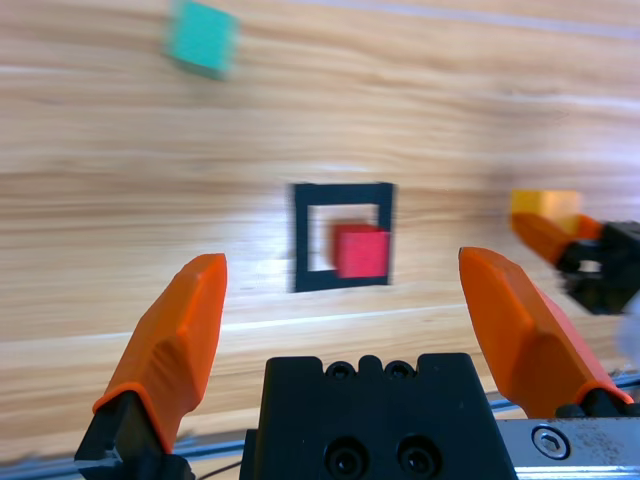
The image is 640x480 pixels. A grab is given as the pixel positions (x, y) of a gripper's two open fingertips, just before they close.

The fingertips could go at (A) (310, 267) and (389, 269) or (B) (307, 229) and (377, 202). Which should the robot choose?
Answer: A

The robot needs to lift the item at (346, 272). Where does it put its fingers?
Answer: [[330, 288], [383, 210]]

